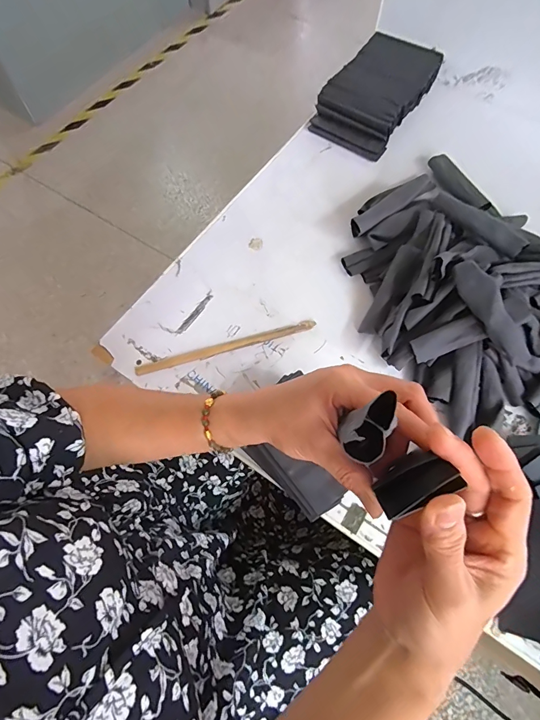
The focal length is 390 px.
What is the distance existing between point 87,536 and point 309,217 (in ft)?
1.904

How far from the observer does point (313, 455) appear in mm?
265

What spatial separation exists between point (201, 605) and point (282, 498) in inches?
17.72

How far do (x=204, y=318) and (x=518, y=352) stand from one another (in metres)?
0.429

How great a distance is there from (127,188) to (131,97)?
81.3 cm

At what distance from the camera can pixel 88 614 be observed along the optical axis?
0.764 feet

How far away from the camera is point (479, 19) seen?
767 millimetres

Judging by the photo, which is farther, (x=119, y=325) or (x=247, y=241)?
(x=247, y=241)

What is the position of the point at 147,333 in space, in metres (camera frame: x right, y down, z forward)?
(-0.185, -0.041, 0.585)

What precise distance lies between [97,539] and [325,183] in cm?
65.5

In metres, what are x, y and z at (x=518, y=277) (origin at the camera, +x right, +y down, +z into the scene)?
(0.350, -0.116, 0.544)

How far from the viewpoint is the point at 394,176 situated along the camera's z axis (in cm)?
71.5

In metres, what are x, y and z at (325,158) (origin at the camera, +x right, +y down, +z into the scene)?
(0.105, -0.379, 0.726)

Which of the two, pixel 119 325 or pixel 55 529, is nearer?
pixel 55 529

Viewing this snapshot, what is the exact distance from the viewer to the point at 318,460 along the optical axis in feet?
0.864

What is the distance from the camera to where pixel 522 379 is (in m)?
0.534

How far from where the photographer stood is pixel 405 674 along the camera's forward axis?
0.232 meters

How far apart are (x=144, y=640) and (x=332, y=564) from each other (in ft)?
1.186

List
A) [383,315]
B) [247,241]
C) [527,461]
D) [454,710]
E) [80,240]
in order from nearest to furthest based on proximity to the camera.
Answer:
[527,461] < [383,315] < [247,241] < [454,710] < [80,240]

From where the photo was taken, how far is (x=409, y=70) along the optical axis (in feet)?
2.463

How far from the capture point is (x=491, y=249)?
567 mm

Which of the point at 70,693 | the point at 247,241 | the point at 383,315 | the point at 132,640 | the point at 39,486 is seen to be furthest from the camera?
the point at 247,241

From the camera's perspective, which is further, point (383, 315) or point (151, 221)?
point (151, 221)
